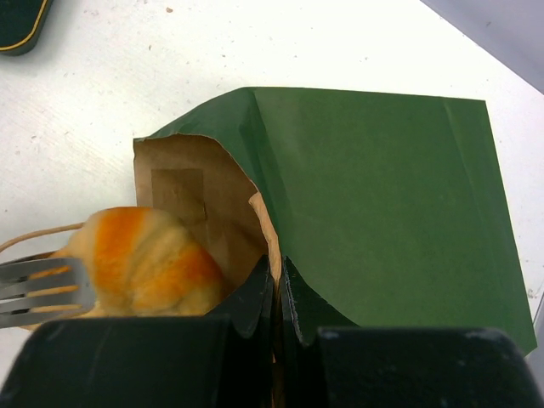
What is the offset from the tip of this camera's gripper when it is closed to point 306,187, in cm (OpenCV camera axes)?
(2.4, -3.6, 13.1)

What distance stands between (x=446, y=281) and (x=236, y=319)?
29.9cm

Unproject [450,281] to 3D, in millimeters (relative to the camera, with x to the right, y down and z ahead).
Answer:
(166, 70, 322)

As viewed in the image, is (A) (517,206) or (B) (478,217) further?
(A) (517,206)

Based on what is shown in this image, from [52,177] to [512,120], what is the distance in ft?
1.717

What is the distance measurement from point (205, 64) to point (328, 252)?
0.229 m

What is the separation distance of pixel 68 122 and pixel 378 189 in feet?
0.964

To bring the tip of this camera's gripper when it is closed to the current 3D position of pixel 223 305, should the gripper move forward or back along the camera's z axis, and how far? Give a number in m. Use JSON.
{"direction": "back", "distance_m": 0.061}

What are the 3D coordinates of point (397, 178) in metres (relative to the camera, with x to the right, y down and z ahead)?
(0.113, -0.030, 0.319)

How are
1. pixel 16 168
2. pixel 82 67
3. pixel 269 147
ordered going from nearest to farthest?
pixel 269 147
pixel 16 168
pixel 82 67

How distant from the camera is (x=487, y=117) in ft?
1.317

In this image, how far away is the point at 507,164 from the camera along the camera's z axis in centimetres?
40.9

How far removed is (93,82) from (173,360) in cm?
35.8

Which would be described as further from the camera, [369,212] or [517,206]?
[517,206]

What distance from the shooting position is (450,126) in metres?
0.372

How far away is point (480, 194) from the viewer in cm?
36.5

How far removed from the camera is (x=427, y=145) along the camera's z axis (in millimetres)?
345

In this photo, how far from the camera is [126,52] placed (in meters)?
0.327

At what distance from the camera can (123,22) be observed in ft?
1.085

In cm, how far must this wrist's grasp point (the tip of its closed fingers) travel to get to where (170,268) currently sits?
6.8

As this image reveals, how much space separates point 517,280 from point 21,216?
0.499 metres

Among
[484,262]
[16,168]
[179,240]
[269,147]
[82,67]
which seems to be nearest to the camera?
[179,240]

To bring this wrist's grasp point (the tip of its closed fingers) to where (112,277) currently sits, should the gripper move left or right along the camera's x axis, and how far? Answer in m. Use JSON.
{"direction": "left", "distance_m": 0.085}

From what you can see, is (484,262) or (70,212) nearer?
(70,212)

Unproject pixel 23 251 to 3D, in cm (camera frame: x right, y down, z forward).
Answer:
(-22.1, 3.6, 28.6)

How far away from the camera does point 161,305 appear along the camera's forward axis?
174mm

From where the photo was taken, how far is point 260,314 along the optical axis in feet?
0.269
